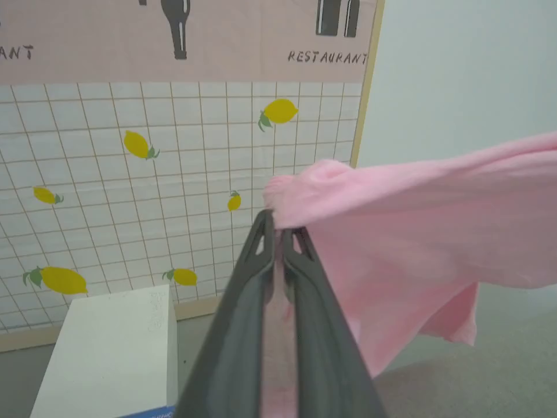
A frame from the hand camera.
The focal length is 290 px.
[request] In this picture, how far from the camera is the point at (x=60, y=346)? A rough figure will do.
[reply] approximately 0.55 m
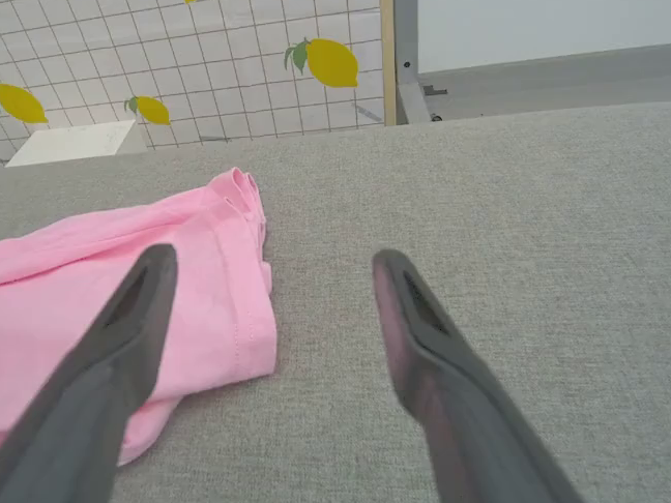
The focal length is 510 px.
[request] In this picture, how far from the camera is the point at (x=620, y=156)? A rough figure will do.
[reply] approximately 0.33 m
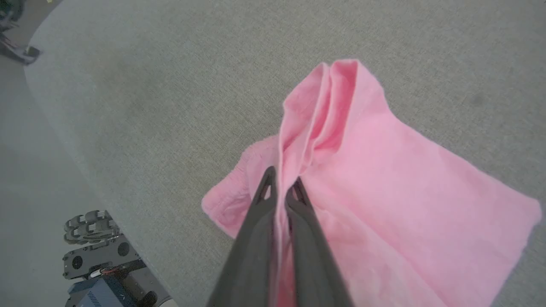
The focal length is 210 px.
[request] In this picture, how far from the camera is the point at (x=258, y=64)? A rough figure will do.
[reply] approximately 0.19 m
